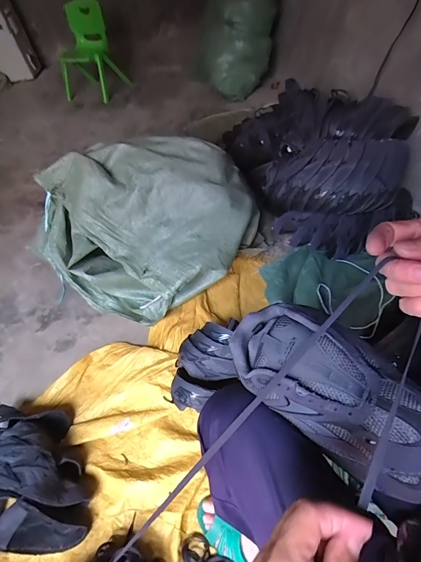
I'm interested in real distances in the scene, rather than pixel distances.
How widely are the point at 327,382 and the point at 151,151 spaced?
82.0 centimetres

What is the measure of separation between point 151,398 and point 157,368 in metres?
0.082

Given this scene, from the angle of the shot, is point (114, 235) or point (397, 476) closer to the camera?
point (397, 476)

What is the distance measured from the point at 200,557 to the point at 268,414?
498 millimetres

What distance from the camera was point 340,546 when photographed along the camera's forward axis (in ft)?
0.712

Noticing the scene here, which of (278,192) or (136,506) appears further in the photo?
(278,192)

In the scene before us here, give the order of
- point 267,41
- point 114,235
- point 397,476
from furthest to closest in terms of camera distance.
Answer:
point 267,41
point 114,235
point 397,476

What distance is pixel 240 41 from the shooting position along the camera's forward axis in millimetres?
1915

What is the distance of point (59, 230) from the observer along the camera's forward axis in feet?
3.276

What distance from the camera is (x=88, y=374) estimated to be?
92.3 centimetres

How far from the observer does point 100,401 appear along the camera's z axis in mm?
859

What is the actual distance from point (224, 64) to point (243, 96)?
0.934 ft

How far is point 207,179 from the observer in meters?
0.931

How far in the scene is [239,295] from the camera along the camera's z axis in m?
1.055

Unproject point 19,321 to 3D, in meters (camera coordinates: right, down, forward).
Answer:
(-0.662, 0.141, 1.079)

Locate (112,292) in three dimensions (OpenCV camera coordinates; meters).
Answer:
(-0.328, 0.038, 1.049)

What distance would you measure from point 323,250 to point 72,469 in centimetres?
99.6

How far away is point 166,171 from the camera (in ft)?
3.001

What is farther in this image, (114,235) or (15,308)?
(15,308)

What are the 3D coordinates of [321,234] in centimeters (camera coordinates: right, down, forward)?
(38.0, -16.0, 106.7)

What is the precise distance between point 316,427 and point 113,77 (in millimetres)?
2617

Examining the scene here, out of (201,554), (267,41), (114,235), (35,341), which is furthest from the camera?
(267,41)

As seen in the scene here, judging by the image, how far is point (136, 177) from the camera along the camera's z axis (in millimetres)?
911
